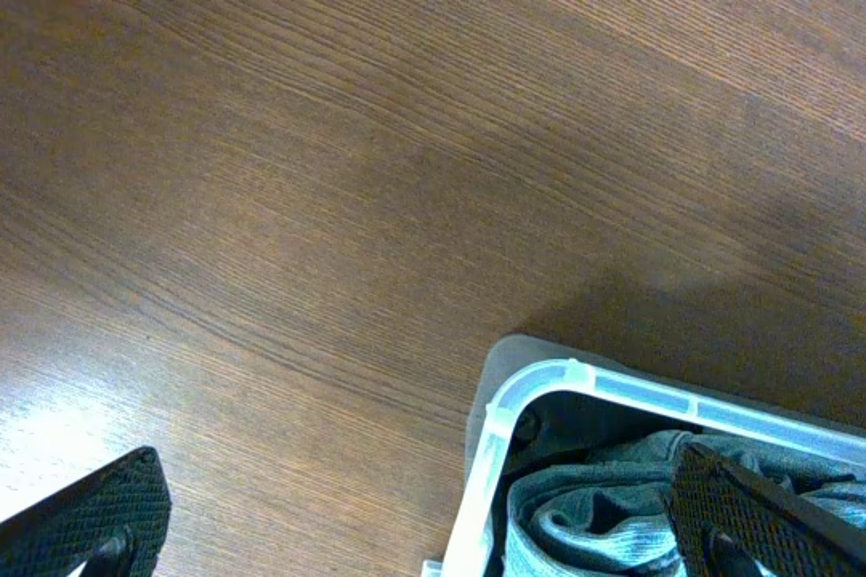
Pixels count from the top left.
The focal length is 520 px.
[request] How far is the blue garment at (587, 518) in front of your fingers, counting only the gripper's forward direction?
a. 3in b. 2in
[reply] a
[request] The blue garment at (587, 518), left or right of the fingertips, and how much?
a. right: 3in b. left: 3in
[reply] a
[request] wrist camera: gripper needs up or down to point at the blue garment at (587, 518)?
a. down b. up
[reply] a
